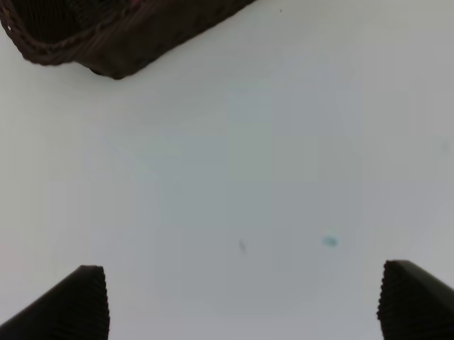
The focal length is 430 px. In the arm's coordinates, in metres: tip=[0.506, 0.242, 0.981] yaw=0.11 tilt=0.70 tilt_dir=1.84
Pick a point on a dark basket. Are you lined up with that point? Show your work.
Dark basket: pixel (114, 37)
Spot straight below the gripper: (273, 289)
Gap right in the picture ≈ -0.101 m
Gap up in the picture ≈ 0.171 m
Picture right, in the arm's axes = (cos(yaw), sin(yaw)) = (cos(0.11), sin(0.11)) = (0.994, 0.110)
Picture up, in the arm's axes = (-sin(yaw), cos(yaw)) = (-0.110, 0.994)
Move = gap right × picture right + gap up × picture up = -0.101 × (0.994, 0.110) + 0.171 × (-0.110, 0.994) = (-0.119, 0.159) m
Goal = tip + move = (0.506, 0.242) + (-0.119, 0.159) = (0.387, 0.401) m
Distance to move = √((-0.119)² + 0.159²) = 0.199 m
Lined up (within 0.02 m)? 0.199 ≥ 0.02, so no
